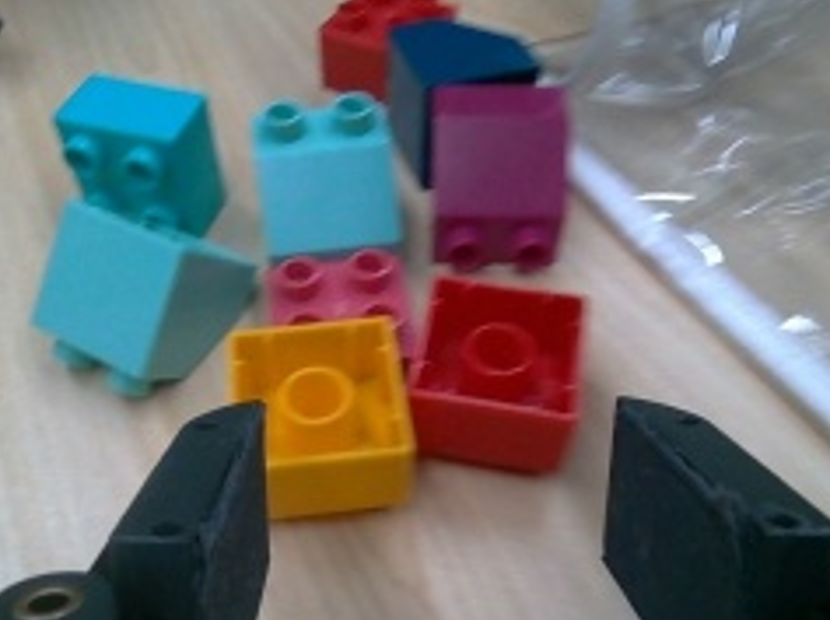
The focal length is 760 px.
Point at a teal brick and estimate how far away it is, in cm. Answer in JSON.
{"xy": [138, 145], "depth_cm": 17.4}
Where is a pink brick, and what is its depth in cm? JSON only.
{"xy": [337, 288], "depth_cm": 17.4}
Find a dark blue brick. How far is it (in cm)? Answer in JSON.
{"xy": [464, 64], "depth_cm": 18.8}
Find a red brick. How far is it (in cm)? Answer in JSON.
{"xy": [495, 369], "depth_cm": 15.7}
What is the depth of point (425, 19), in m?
0.220
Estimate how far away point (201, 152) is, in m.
0.186
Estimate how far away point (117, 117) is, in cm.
17.5
